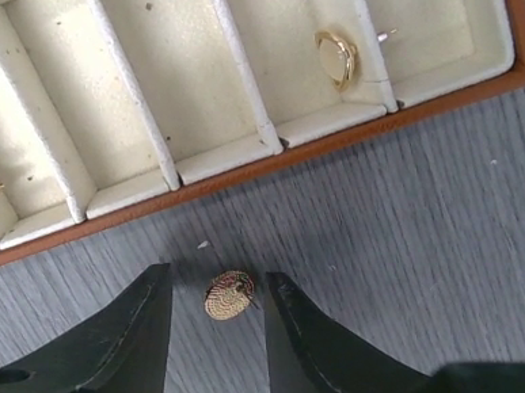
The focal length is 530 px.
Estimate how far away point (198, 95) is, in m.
0.129
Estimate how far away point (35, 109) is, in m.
0.120
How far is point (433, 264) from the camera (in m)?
0.144
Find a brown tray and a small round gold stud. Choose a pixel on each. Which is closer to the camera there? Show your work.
Brown tray: pixel (198, 189), depth ≈ 11.7 cm
Small round gold stud: pixel (229, 294), depth ≈ 14.6 cm
Compare the depths: 11.7 < 14.6
Closer: brown tray
